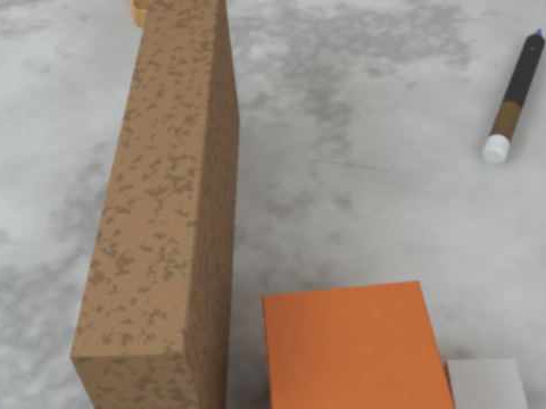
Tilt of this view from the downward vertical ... 44°
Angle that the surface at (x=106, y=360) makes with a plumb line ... 2°
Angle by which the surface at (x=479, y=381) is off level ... 0°
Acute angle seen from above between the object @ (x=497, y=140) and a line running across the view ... 65°
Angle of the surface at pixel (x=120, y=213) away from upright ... 90°
